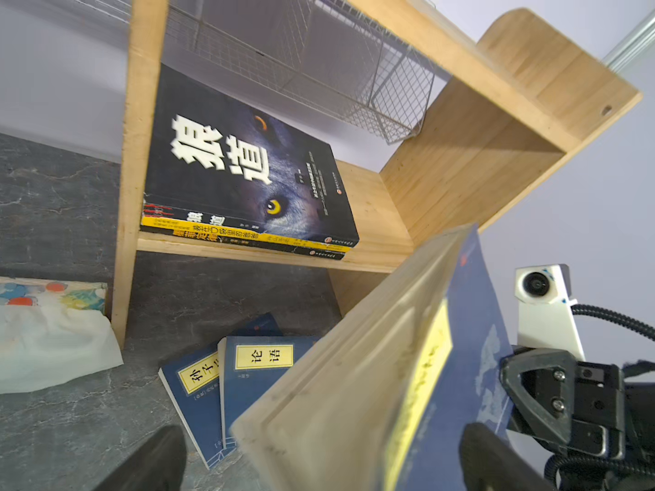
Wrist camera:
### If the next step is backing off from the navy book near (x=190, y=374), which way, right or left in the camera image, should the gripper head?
right

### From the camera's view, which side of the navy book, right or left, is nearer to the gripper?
right

